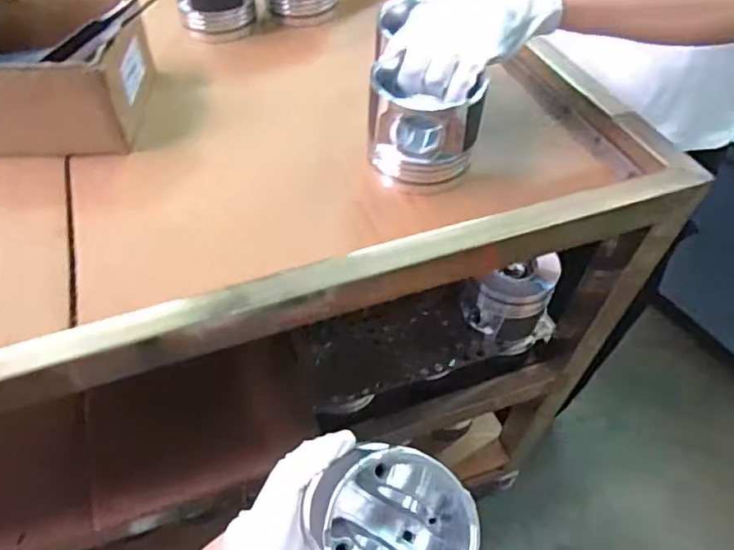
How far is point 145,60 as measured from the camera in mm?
574

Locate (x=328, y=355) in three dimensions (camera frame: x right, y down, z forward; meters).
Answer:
(-0.047, 0.093, 0.633)

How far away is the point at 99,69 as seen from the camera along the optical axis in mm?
448

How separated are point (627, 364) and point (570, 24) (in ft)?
4.414

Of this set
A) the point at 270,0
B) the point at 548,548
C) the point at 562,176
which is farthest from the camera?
the point at 548,548

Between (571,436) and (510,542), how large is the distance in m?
0.292

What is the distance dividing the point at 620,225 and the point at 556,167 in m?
0.079

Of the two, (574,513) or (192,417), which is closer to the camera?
(192,417)

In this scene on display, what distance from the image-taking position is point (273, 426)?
0.572 metres

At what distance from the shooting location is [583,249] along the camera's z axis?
594mm

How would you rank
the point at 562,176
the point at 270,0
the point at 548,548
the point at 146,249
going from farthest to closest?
the point at 548,548
the point at 270,0
the point at 562,176
the point at 146,249

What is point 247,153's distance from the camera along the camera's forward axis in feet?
1.702

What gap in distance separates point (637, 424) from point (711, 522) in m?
0.243

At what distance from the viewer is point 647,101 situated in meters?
0.720

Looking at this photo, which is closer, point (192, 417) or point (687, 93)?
point (192, 417)

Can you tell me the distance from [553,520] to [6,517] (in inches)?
46.46

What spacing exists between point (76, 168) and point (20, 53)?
0.185m

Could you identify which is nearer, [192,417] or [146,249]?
[146,249]

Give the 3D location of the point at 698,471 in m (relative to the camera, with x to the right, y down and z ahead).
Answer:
(0.753, 0.454, 1.342)

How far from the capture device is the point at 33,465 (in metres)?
0.532

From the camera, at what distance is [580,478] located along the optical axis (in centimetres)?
136.3

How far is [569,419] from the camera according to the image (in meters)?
1.406

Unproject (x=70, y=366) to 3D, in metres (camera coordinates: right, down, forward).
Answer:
(-0.191, 0.059, 0.337)
